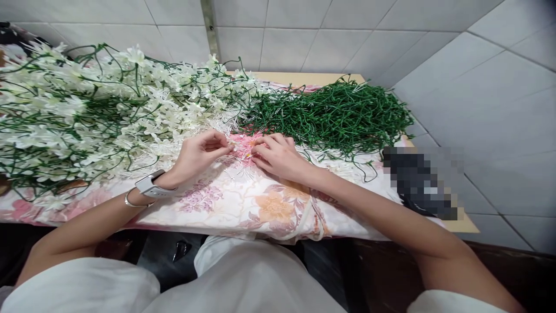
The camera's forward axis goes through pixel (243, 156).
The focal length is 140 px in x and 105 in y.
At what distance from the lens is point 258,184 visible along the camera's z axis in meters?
0.26

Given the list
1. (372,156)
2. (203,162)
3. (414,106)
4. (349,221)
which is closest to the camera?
(203,162)

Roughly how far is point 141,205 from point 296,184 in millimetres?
263

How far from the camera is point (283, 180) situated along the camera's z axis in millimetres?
264

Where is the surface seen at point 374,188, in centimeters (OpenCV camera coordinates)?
(25.2, 8.2, 26.2)

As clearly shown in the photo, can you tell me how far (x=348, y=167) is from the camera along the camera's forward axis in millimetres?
266

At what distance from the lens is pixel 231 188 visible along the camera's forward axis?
0.839 feet

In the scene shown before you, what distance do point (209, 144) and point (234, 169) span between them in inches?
3.31

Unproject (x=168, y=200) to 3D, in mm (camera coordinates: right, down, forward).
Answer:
(-136, 105, 249)

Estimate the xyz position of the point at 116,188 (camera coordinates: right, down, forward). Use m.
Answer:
(-0.242, 0.079, 0.261)

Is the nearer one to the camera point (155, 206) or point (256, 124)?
point (155, 206)

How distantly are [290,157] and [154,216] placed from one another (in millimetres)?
267

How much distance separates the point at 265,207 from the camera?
240mm

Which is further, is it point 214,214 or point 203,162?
point 214,214

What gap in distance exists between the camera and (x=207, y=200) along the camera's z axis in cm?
24.7

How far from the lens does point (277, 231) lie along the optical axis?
0.746 ft

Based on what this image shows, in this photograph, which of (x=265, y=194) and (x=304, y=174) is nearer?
(x=304, y=174)

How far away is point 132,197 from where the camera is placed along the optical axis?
194mm

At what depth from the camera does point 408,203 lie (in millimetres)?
237

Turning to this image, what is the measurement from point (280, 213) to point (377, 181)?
21.4cm

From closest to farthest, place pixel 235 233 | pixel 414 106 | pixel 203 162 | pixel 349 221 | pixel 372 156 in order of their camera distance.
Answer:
pixel 203 162 → pixel 349 221 → pixel 372 156 → pixel 235 233 → pixel 414 106

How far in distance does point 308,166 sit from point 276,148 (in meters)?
0.07

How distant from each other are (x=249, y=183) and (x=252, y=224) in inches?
3.47
